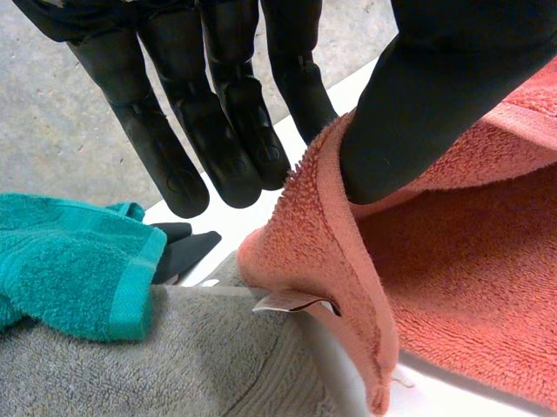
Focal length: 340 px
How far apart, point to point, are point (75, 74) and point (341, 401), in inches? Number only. 22.9
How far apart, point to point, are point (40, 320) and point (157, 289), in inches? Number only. 2.8
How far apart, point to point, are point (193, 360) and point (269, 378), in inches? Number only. 1.8
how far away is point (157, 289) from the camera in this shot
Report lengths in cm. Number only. 24.3
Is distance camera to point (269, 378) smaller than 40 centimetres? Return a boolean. True
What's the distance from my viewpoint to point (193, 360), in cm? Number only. 18.9
